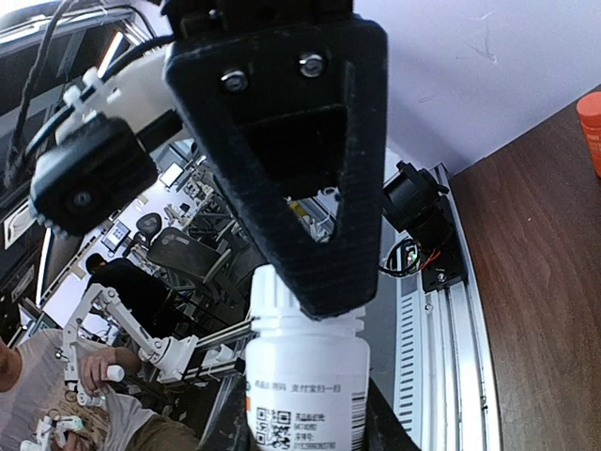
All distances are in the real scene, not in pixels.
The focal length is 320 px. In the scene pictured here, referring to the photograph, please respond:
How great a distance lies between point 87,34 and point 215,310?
337.5 cm

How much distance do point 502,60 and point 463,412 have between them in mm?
577

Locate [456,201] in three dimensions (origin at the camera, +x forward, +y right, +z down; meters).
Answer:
(0.521, 0.269, -0.038)

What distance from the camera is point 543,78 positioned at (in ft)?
1.49

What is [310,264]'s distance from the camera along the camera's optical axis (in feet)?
0.22

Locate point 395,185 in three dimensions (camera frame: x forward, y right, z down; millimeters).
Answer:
(414, 121, -50)

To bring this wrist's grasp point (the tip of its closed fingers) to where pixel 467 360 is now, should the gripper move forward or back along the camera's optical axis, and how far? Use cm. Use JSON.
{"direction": "forward", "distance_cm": 22.0}

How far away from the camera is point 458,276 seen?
398mm

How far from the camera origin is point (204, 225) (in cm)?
387.3

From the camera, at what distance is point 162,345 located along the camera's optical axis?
2.725ft

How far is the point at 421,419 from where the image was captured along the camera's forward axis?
0.974ft

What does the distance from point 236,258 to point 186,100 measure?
2071mm

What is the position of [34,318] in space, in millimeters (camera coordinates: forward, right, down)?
(2047, -2426, 857)

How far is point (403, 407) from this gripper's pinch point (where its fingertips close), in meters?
0.31

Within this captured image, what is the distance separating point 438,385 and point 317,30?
0.37m

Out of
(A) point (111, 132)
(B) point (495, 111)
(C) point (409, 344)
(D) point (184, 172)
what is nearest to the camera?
(A) point (111, 132)

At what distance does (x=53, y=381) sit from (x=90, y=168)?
103.2 centimetres

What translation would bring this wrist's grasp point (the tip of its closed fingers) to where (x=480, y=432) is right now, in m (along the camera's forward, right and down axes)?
(0.146, 0.174, 0.155)

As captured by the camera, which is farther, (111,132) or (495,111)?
(495,111)

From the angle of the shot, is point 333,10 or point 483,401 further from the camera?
point 483,401

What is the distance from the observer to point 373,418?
69 millimetres

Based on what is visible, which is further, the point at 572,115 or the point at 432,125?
the point at 432,125

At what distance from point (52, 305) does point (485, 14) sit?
3.80 meters

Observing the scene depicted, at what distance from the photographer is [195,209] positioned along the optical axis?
3.84m

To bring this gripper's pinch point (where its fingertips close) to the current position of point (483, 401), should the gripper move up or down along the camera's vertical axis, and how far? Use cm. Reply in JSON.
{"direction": "down", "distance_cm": 13.2}

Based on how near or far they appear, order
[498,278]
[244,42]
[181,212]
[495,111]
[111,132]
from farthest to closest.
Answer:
[181,212] > [495,111] > [498,278] > [111,132] > [244,42]

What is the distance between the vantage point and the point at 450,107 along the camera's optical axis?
0.55 metres
